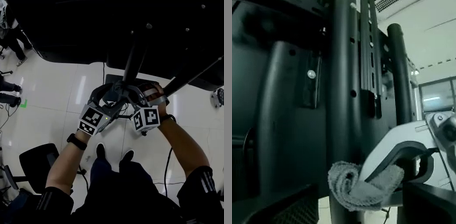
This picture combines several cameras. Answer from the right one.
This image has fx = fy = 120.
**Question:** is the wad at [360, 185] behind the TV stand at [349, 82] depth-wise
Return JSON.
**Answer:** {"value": false}

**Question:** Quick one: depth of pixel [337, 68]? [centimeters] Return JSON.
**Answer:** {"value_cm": 17.5}

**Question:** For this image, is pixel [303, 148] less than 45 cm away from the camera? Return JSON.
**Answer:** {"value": true}

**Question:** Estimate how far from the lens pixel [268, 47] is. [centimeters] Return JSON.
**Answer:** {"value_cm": 23.4}

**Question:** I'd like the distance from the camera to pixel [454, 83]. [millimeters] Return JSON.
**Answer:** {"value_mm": 2645}

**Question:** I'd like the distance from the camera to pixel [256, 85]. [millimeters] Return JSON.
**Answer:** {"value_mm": 218}

